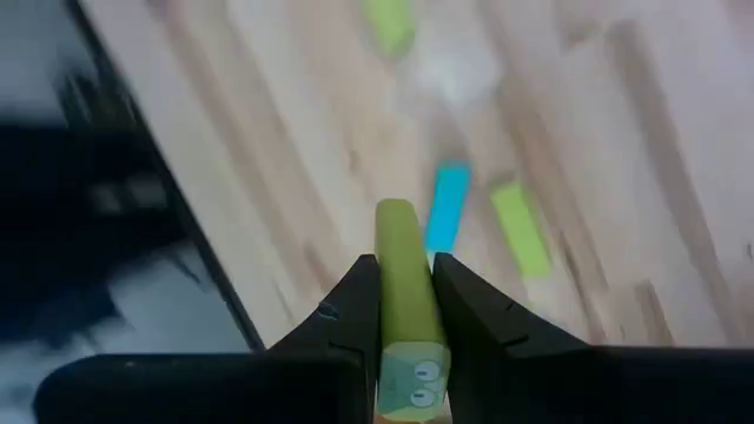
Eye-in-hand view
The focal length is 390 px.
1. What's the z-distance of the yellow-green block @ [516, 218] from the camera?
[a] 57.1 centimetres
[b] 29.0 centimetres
b
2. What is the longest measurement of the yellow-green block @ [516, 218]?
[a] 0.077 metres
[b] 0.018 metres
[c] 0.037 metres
a
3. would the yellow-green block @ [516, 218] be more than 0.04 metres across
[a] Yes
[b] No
b
